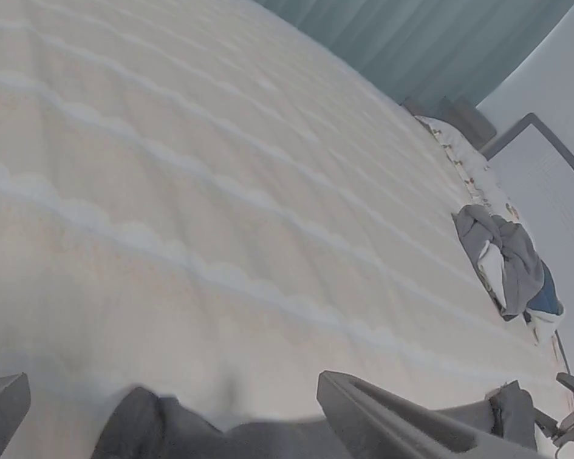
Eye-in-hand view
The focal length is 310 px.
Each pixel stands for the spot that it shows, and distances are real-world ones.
> Give an estimate of the distance between pixel 233,245 and pixel 413,201.
About 418 millimetres
> depth of pixel 274,32
About 711 millimetres
> From this vantage point, how far off is pixel 113,228?
About 139 millimetres
> what's the gap in depth from pixel 233,245 to pixel 386,52
About 1270 millimetres
> what is distance of pixel 83,394 to the camera
About 92 millimetres
> Determine whether pixel 413,201 or pixel 14,160 is closer to the camera.
Pixel 14,160
> How far from pixel 274,32 is pixel 14,160?
About 751 millimetres
